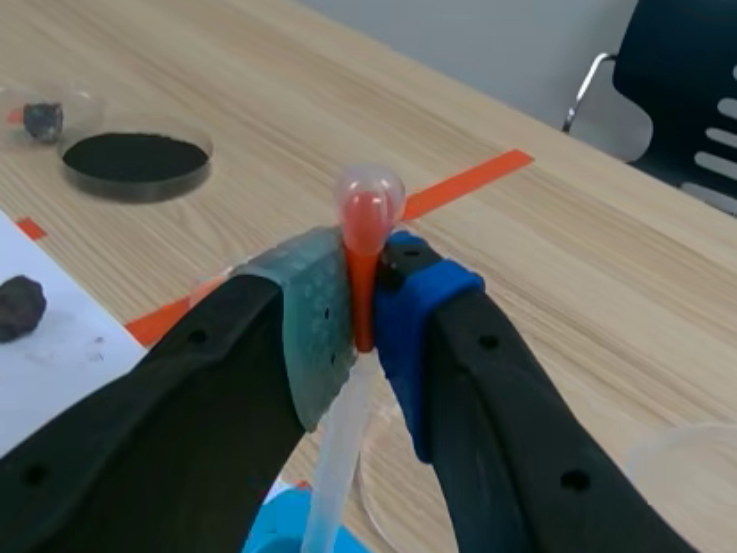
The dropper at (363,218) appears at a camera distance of twelve centimetres.
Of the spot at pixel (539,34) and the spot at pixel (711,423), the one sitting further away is the spot at pixel (539,34).
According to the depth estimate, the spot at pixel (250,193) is forty-three centimetres from the camera.
